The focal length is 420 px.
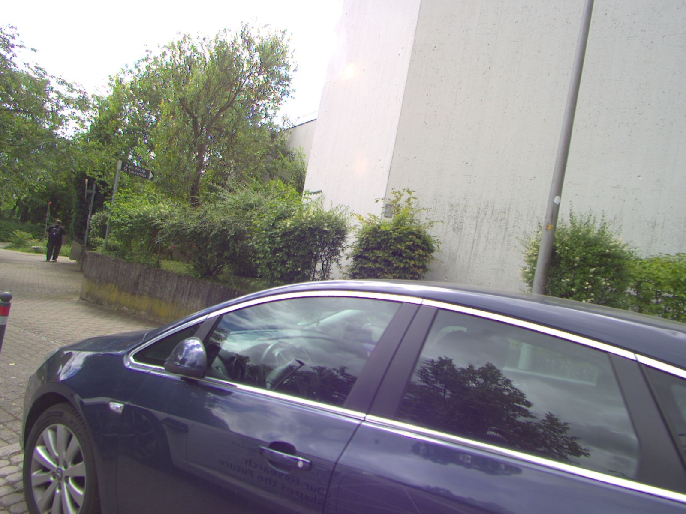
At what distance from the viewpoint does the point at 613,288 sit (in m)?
4.42

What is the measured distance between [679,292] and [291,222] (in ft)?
15.7

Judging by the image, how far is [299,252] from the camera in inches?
246

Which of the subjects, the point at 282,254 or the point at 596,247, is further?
the point at 282,254

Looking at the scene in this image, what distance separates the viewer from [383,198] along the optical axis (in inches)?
282

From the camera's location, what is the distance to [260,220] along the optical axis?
296 inches

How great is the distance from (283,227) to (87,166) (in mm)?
6541

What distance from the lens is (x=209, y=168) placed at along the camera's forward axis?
13.6m

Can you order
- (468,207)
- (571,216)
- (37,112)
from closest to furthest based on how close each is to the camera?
1. (571,216)
2. (468,207)
3. (37,112)

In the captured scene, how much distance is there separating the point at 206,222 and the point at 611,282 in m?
5.79

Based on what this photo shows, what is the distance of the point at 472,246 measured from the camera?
644 cm

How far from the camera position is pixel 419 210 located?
22.4 feet

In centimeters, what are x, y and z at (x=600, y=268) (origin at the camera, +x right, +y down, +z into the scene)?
(273, 12, 445)

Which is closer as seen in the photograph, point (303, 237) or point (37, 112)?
point (303, 237)

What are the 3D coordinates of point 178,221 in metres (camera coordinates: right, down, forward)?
(-3.02, -0.63, 7.83)

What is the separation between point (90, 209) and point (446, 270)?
14291 mm

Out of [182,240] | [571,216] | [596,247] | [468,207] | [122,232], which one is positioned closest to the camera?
[596,247]

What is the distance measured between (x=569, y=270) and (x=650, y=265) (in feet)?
3.17

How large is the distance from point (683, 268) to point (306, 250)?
449cm

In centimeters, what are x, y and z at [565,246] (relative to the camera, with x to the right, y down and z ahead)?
(242, -12, 459)

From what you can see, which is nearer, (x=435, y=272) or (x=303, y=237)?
(x=303, y=237)

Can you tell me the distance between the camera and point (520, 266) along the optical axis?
6.14 meters

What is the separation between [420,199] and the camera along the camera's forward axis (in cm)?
684
